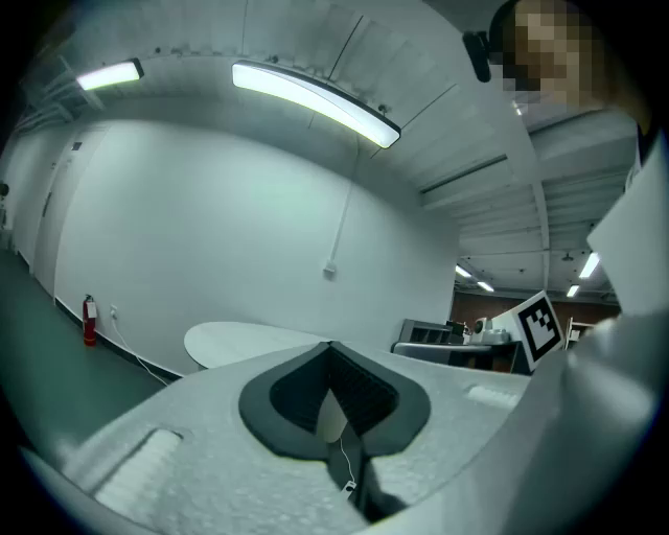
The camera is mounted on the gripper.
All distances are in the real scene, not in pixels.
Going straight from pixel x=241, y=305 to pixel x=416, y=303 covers 1.72 m.
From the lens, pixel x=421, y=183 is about 1.54 m away.
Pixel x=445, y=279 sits 1.87 m from the camera.
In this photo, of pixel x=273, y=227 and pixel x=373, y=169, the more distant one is pixel x=373, y=169.
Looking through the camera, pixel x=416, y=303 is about 1.64 m away.
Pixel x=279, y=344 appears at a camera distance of 0.86 m.
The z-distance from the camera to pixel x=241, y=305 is 1.03 m.
